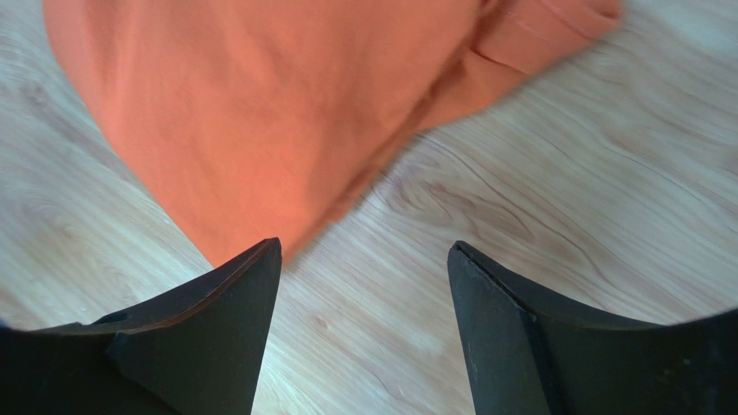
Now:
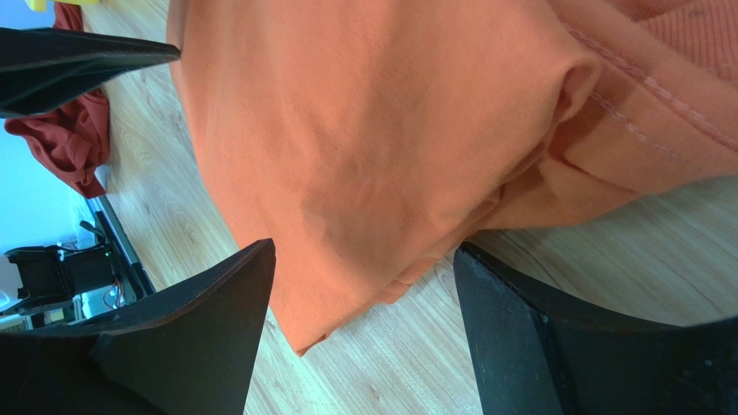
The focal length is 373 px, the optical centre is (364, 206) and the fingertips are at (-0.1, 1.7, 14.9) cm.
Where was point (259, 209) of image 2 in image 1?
[195, 153]
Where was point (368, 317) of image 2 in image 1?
[309, 250]
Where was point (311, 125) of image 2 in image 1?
[266, 48]
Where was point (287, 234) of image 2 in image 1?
[230, 172]
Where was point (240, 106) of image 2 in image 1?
[171, 42]
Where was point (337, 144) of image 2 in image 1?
[292, 65]
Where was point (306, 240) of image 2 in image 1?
[254, 172]
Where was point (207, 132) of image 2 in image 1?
[119, 76]
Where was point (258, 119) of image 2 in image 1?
[198, 52]
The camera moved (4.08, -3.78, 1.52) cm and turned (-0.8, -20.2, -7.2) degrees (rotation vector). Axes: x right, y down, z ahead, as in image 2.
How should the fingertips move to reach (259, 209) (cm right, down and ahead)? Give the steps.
Match in image 1: (195, 153)
Lens distortion: small
Without the rotation = (195, 153) rotated by (0.8, 20.2, 7.2) degrees = (344, 141)
Shift in x = 344 - 259 = 85 px
Pixels from centre = 344 - 364 = -20 px
Depth = (focal length * move right - pixels from centre * move ahead) / shift = (373 * 4.08 - (-20) * 1.52) / 85 = (1521.84 - (-30.4)) / 85 = 1552.24 / 85 = 18.3 cm
Right of the camera = (x - centre x) * depth / focal length = (259 - 364) * 18.3 / 373 = -5.2 cm
Down from the camera = (y - centre y) * depth / focal length = (209 - 206) * 18.3 / 373 = 0.1 cm
From the fingertips = (right, down, depth) - fingertips = (-5.2, 0.1, 18.3) - (-0.1, 1.7, 14.9) = (-5.1, -1.6, 3.4) cm
If I closed now, would that point be between the fingertips? no
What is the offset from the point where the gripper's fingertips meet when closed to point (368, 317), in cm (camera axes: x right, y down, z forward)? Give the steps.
Match in image 1: (309, 250)
Lens distortion: small
Without the rotation = (309, 250) rotated by (0.8, 20.2, 7.2) degrees = (437, 246)
Shift in y = 246 - 317 = -71 px
Pixels from centre = 246 - 206 = 40 px
Depth = (focal length * move down - pixels from centre * move ahead) / shift = (373 * (-3.78) - 40 * 1.52) / (-71) = (-1409.94 - 60.8) / (-71) = -1470.74 / (-71) = 20.7 cm
Right of the camera = (x - centre x) * depth / focal length = (368 - 364) * 20.7 / 373 = 0.2 cm
Down from the camera = (y - centre y) * depth / focal length = (317 - 206) * 20.7 / 373 = 6.2 cm
From the fingertips = (right, down, depth) - fingertips = (0.2, 6.2, 20.7) - (-0.1, 1.7, 14.9) = (0.3, 4.5, 5.8) cm
If I closed now, would that point be between the fingertips? no
